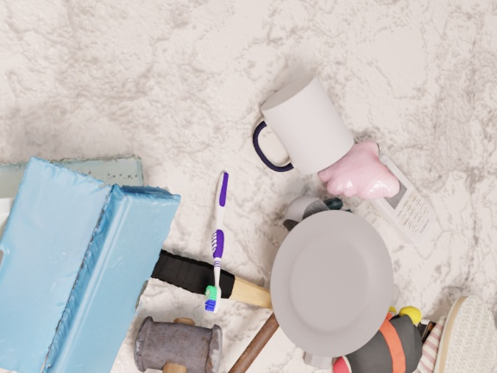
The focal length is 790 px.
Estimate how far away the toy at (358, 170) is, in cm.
103.6
